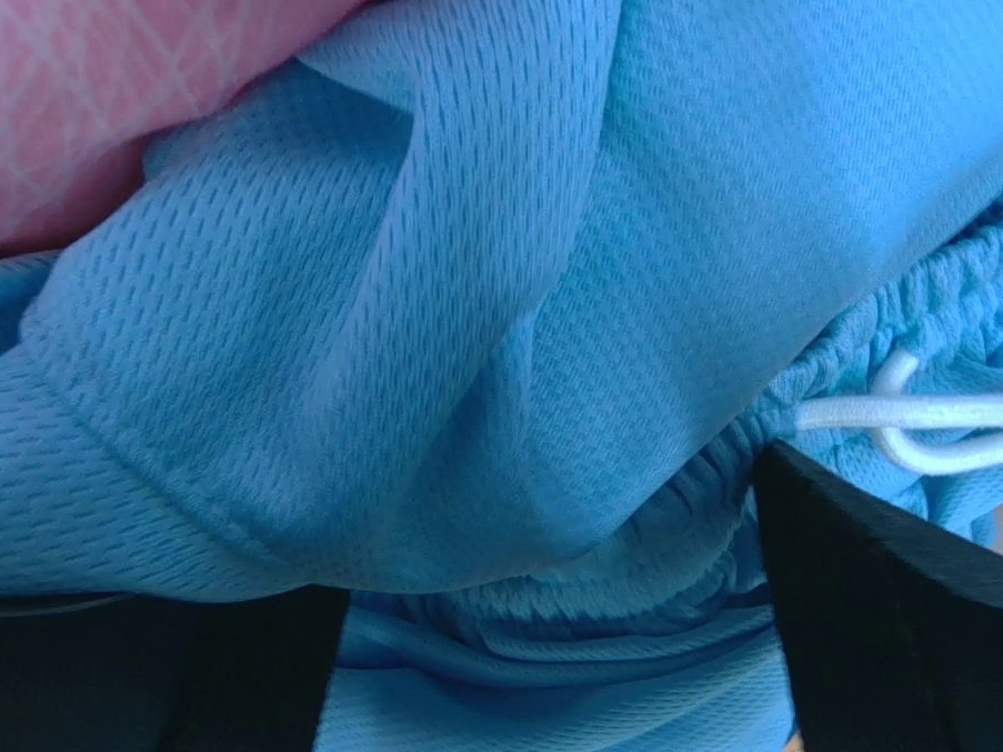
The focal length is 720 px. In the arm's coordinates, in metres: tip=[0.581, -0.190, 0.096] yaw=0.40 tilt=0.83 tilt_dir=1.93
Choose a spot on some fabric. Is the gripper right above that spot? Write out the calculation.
Fabric: at (384, 370)
Spot straight below the gripper: (561, 450)
Error right in the picture ~ -0.022 m
Error up in the picture ~ 0.021 m
Picture right, in the arm's axes = (cos(yaw), sin(yaw)) = (cos(0.40), sin(0.40)) = (0.921, 0.389)
Picture up, in the arm's axes = (-sin(yaw), cos(yaw)) = (-0.389, 0.921)
Move = error right * picture right + error up * picture up = -0.022 * (0.921, 0.389) + 0.021 * (-0.389, 0.921) = (-0.028, 0.011) m
Goal = tip + move = (0.581, -0.190) + (-0.028, 0.011) = (0.553, -0.179) m
Distance to move = sqrt((-0.028)**2 + 0.011**2) = 0.030 m
Lined up (within 0.02 m)? 0.030 >= 0.02, so no
